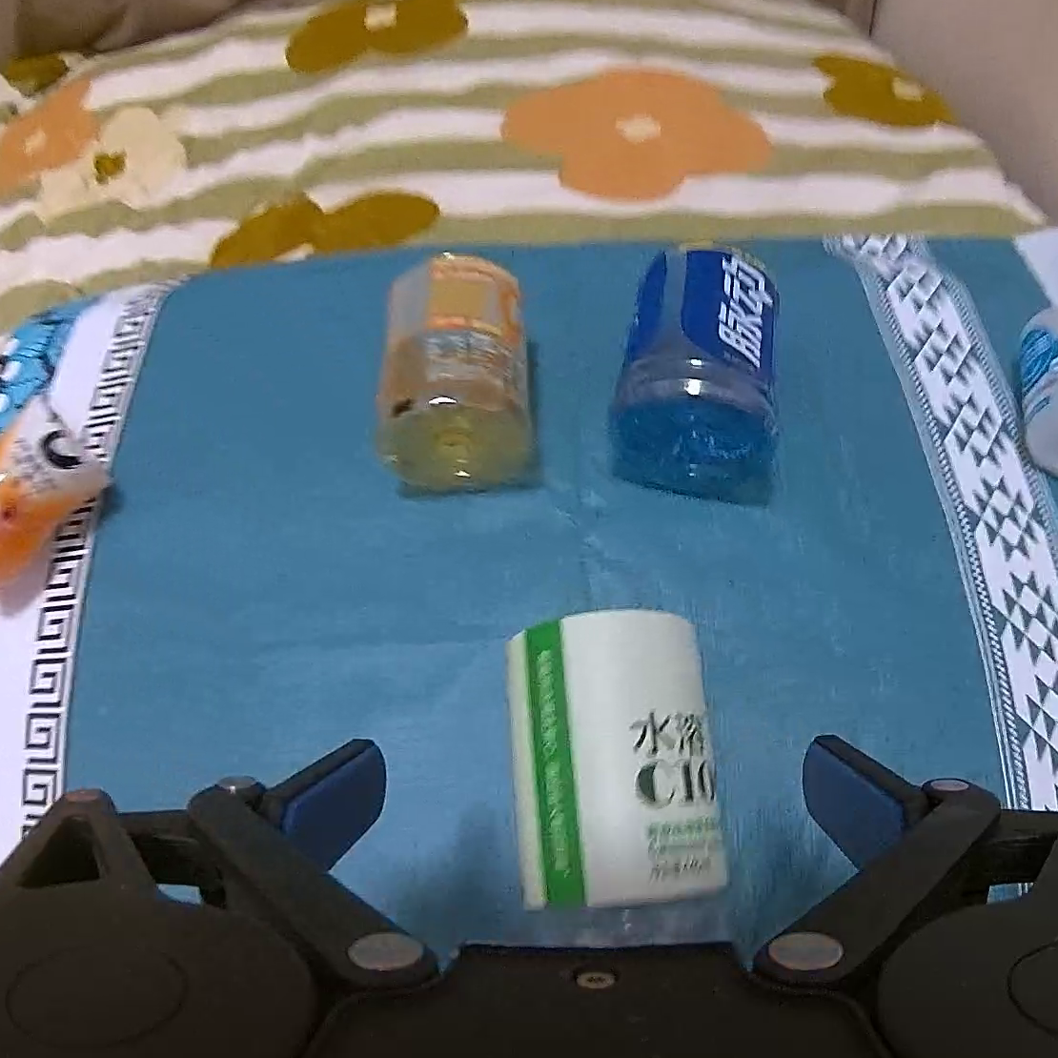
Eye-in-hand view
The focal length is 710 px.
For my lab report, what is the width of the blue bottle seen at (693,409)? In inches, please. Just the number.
2.2

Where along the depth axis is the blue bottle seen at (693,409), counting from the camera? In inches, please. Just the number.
9.6

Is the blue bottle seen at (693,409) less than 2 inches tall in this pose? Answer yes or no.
No.

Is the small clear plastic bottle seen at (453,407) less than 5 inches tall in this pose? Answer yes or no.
Yes.

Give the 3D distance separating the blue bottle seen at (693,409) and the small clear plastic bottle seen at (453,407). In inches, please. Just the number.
3.3

